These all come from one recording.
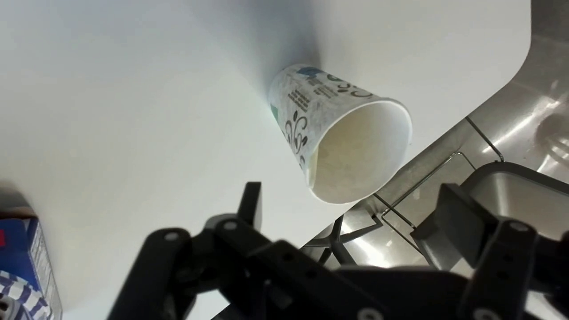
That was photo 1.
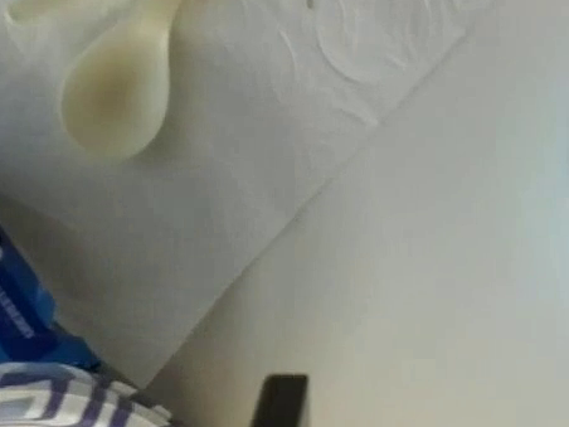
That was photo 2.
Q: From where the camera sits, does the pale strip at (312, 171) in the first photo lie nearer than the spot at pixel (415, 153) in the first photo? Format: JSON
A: {"answer": true}
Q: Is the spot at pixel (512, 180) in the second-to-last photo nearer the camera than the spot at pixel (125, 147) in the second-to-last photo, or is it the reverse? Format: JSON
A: {"answer": "spot at pixel (125, 147) in the second-to-last photo"}
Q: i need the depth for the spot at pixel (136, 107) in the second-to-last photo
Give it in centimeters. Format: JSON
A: {"answer_cm": 26.7}
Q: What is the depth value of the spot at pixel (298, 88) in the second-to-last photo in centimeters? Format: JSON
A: {"answer_cm": 25.9}
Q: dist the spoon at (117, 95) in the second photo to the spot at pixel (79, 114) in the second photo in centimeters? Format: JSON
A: {"answer_cm": 1.5}
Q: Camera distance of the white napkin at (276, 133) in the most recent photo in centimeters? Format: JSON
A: {"answer_cm": 37.0}
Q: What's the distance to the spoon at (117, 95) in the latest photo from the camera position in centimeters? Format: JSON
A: {"answer_cm": 34.8}
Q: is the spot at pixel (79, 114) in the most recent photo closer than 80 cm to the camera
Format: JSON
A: {"answer": true}
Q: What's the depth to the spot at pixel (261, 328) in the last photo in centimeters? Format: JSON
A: {"answer_cm": 37.5}
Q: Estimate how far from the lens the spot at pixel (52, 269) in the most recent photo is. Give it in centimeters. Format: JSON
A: {"answer_cm": 35.5}
